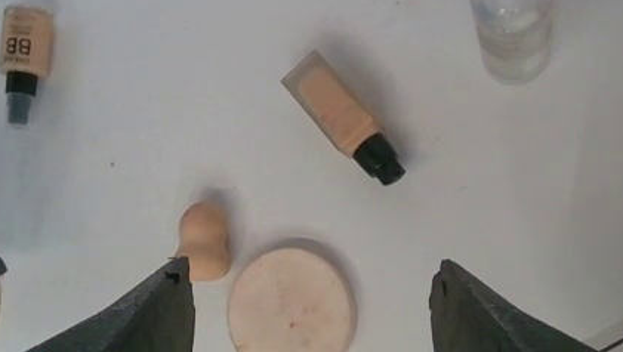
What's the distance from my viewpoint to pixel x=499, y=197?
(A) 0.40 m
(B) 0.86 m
(A)
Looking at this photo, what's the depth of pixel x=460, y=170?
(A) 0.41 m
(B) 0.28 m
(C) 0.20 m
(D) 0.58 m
(A)
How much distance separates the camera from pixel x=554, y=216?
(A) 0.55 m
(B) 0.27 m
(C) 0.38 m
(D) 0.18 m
(C)
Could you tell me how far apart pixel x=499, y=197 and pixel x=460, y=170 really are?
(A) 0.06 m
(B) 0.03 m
(B)
